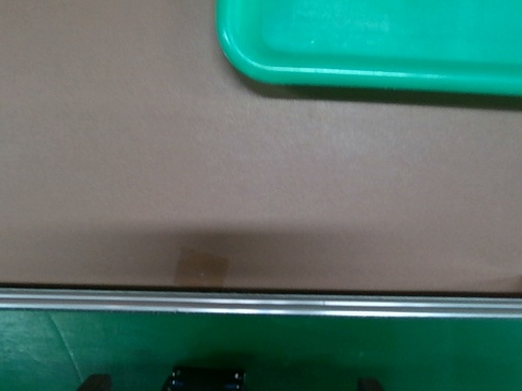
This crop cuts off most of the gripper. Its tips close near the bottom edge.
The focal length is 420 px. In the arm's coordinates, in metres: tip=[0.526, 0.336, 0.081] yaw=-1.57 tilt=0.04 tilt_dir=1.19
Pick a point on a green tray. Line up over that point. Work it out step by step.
Green tray: pixel (470, 35)
Where the gripper would land: (240, 376)
Offset right in the picture ≈ 0.122 m
Offset up in the picture ≈ 0.161 m
Picture right, in the arm's axes = (cos(yaw), sin(yaw)) = (cos(-1.57), sin(-1.57)) = (0.001, -1.000)
Picture up, in the arm's axes = (-sin(yaw), cos(yaw)) = (1.000, 0.001)
Move = offset right × picture right + offset up × picture up = 0.122 × (0.001, -1.000) + 0.161 × (1.000, 0.001) = (0.161, -0.122) m
New position = tip + move = (0.526, 0.336) + (0.161, -0.122) = (0.687, 0.214) m
Length of the move = √(0.161² + (-0.122)²) = 0.202 m
Lined up to begin with (within 0.02 m)? 0.202 ≥ 0.02, so no
